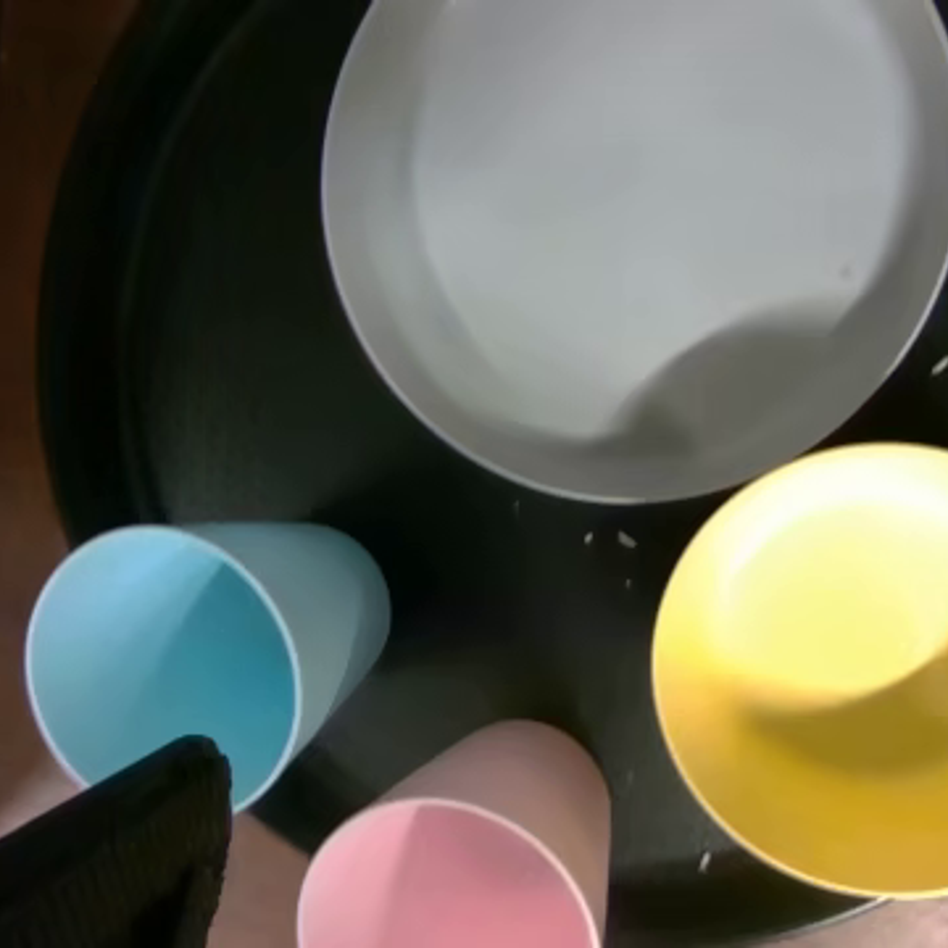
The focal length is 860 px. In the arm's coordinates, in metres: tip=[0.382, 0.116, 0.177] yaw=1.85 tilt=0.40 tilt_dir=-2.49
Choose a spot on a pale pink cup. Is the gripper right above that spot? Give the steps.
Pale pink cup: at (464, 867)
Where the gripper would land: (674, 575)
Error right in the image ~ -0.068 m
Error up in the image ~ -0.103 m
Image right, in the arm's axes = (cos(yaw), sin(yaw)) = (cos(1.85), sin(1.85)) = (-0.276, 0.961)
Image up, in the arm's axes = (-sin(yaw), cos(yaw)) = (-0.961, -0.276)
Move = error right * image right + error up * image up = -0.068 * (-0.276, 0.961) + (-0.103) * (-0.961, -0.276) = (0.118, -0.037) m
Target = tip + move = (0.382, 0.116) + (0.118, -0.037) = (0.500, 0.079) m
Length of the move = sqrt(0.118**2 + (-0.037)**2) = 0.124 m
Lined up (within 0.02 m)? 0.124 >= 0.02, so no
